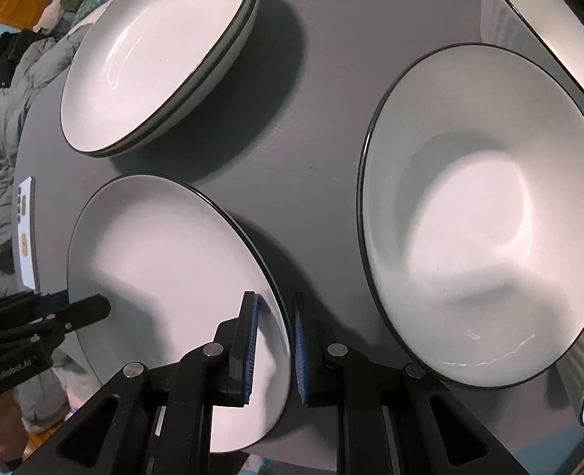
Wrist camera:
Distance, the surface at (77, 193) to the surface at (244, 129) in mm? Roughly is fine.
171
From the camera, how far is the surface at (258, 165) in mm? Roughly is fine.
125
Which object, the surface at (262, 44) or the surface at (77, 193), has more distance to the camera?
surface at (77, 193)
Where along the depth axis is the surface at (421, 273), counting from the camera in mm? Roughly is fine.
106
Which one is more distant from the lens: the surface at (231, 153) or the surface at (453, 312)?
surface at (231, 153)
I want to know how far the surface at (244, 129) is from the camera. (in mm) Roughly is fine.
125
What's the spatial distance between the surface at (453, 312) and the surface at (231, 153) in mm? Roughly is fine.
136
